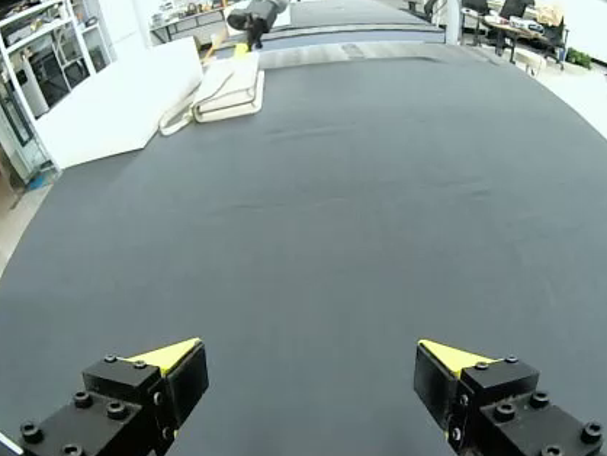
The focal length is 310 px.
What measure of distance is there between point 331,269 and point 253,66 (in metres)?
0.528

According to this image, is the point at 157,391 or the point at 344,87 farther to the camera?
the point at 344,87

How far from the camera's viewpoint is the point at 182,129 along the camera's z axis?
587 millimetres

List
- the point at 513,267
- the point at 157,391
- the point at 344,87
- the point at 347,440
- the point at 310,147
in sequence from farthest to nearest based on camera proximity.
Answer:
the point at 344,87
the point at 310,147
the point at 513,267
the point at 347,440
the point at 157,391

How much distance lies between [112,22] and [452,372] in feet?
15.882

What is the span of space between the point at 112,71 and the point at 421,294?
0.877 meters

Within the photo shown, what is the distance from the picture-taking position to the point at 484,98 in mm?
555

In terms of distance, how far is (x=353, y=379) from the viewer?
0.229 meters

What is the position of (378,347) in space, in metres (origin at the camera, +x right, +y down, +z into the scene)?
(0.064, 0.103, 0.245)

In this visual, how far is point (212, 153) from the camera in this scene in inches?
19.54

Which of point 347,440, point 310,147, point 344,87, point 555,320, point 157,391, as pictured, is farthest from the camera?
point 344,87

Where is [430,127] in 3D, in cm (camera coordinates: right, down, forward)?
(21.6, -17.4, 47.5)

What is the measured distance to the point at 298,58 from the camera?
32.60 inches

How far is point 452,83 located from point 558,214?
1.459 ft

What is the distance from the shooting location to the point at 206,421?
8.41 inches

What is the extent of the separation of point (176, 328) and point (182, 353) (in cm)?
21.2

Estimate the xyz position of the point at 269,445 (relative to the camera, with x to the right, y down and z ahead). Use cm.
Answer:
(-2.8, 17.1, 19.8)

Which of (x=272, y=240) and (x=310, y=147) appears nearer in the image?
(x=272, y=240)

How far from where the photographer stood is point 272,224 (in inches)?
14.20

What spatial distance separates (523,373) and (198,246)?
1.140 feet

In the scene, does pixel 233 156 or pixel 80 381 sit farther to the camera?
pixel 233 156

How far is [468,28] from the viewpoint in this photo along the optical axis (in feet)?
8.542

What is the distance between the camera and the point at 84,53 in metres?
2.496
